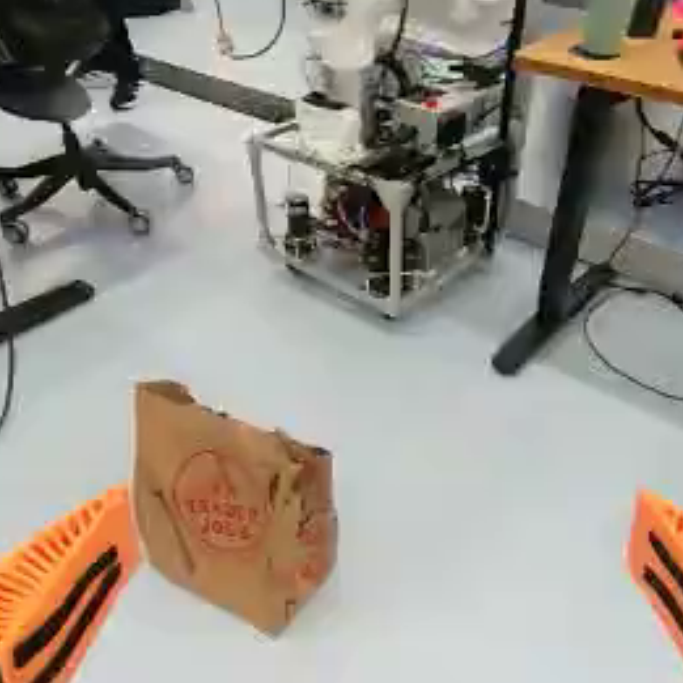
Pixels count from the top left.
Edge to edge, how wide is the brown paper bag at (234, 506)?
36.4 cm
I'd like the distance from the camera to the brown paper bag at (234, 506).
99.9 cm
